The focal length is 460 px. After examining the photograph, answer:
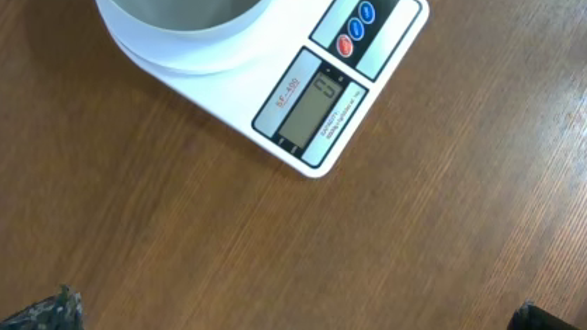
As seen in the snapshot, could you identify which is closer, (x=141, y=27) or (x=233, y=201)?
(x=141, y=27)

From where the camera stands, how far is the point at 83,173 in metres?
0.34

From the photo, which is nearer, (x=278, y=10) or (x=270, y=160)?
(x=278, y=10)

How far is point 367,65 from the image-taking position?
1.046 ft

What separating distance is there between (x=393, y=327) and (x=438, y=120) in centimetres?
15.1

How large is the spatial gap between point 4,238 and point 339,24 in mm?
285

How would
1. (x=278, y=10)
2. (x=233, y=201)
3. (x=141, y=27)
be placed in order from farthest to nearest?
(x=233, y=201) → (x=278, y=10) → (x=141, y=27)

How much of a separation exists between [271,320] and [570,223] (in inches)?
8.75

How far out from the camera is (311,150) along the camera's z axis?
313 mm

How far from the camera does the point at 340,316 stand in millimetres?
317

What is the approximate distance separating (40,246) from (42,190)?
1.60 inches

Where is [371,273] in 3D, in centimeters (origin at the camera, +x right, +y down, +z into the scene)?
(5.5, 7.6, 31.9)

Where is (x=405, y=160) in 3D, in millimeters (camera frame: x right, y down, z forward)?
(80, -3, 327)

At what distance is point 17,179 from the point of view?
0.34m

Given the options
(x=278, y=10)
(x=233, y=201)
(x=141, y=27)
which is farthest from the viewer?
(x=233, y=201)

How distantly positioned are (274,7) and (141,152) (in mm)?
141

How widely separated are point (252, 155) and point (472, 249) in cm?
17.0

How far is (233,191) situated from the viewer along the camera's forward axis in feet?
1.08

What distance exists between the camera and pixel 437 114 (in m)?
0.33

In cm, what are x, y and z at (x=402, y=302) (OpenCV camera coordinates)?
(7.6, 9.6, 31.6)

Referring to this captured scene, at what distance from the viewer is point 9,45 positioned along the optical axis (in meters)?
0.35

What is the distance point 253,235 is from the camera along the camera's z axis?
325mm
